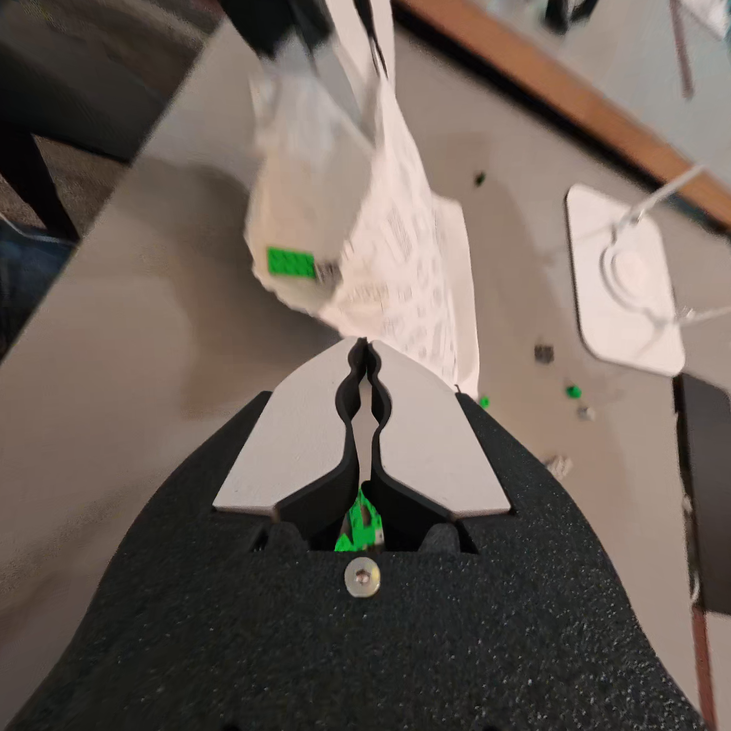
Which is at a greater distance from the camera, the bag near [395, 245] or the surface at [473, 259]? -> The surface at [473, 259], by depth.
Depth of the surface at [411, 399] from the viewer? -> Its depth is about 9.2 centimetres.
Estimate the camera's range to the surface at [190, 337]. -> Close to 20.9 centimetres.
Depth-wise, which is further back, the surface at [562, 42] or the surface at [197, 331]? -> The surface at [562, 42], I'd say.
